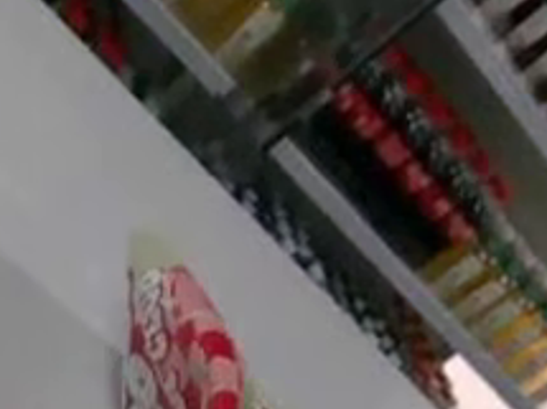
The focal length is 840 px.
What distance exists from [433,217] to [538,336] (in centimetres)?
36.6

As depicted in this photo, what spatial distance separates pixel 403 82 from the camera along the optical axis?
1505 mm

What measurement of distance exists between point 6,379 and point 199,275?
0.657ft

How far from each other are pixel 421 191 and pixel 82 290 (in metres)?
1.293

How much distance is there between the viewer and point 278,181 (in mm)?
1755

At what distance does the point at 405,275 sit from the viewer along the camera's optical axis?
5.206 feet

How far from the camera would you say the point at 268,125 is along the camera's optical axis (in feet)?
4.353

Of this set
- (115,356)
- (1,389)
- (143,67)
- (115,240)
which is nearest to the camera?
(1,389)

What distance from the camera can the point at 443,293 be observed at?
1669 mm

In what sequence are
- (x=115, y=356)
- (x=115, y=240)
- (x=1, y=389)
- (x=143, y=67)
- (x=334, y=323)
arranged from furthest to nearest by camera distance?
(x=143, y=67) > (x=334, y=323) > (x=115, y=240) > (x=115, y=356) > (x=1, y=389)

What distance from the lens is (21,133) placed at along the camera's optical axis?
0.359 metres

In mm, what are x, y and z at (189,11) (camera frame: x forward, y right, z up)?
(1365, -139, 310)

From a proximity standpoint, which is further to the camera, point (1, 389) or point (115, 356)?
point (115, 356)

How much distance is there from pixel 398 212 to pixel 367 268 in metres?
0.304

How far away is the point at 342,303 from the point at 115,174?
129.8cm

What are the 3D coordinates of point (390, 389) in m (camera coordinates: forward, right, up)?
(0.634, 0.085, -0.139)

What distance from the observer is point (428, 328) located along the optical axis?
1.974 m

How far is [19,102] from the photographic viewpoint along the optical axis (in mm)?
379

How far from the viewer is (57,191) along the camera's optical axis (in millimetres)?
352

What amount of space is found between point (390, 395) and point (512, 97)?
101.7 cm

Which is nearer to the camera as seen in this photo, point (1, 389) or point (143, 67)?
point (1, 389)

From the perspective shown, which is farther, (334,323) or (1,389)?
(334,323)

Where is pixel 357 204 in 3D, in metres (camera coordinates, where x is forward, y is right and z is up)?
(1.539, 0.144, -0.002)
